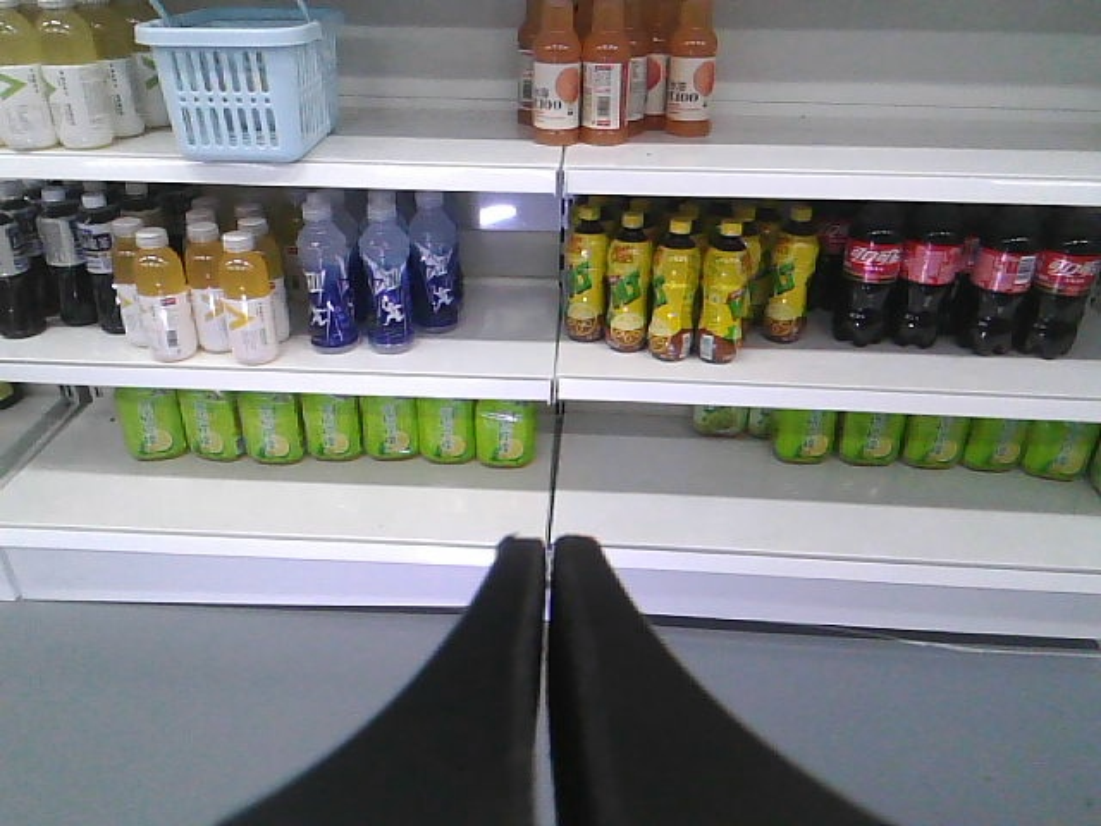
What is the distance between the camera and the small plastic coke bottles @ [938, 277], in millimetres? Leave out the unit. 1227
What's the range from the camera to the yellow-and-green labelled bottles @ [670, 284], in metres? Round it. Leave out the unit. 1.19
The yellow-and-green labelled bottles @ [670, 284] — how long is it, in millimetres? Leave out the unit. 207
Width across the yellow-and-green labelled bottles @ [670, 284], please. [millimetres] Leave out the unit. 62
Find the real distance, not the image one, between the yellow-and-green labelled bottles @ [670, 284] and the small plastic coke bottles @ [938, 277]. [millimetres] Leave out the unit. 390
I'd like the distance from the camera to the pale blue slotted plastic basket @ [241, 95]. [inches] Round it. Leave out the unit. 39
